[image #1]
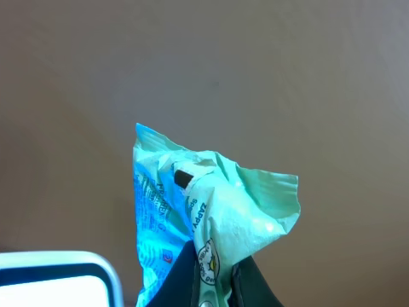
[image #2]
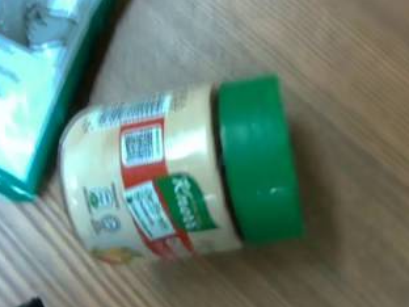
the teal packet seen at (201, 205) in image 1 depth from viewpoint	0.082 m
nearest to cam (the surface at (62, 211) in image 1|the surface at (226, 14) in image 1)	the surface at (226, 14) in image 1
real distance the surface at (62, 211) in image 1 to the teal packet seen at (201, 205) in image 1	0.161 m
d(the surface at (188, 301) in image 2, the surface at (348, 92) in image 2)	0.130 m
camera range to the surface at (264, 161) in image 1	0.218 m
